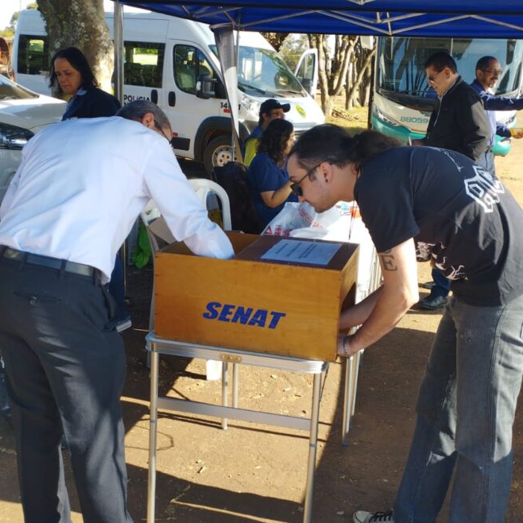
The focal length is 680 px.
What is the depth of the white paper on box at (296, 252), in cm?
244.7
